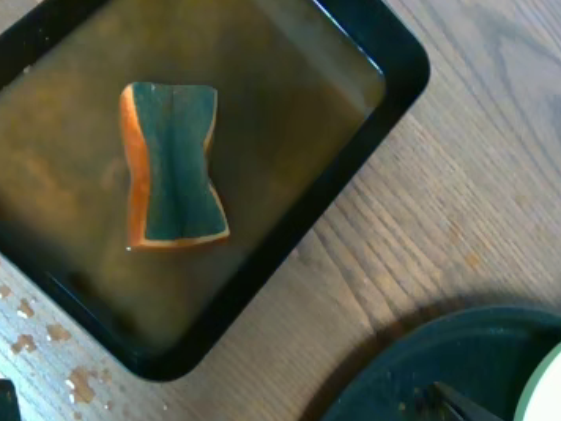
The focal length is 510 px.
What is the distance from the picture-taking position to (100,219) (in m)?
0.285

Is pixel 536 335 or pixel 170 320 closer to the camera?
pixel 170 320

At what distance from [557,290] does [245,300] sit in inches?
10.40

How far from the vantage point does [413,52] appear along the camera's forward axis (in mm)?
348

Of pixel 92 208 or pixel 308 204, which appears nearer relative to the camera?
pixel 92 208

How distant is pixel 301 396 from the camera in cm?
32.1

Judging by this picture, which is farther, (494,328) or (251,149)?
(494,328)

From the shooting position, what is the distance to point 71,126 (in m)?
0.286

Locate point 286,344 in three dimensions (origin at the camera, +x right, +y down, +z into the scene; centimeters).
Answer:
(0.3, 8.4, 32.2)

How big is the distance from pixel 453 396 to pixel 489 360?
0.319 metres

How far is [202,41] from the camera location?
1.071 feet

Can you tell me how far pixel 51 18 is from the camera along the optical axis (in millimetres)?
268

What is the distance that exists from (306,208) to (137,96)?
4.98 inches

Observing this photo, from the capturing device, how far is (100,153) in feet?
0.951

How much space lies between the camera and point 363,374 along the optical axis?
0.329 metres

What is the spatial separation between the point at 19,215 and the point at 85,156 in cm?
5.0

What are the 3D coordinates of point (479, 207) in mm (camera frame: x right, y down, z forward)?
(146, -2, 401)

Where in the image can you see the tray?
[397,417]
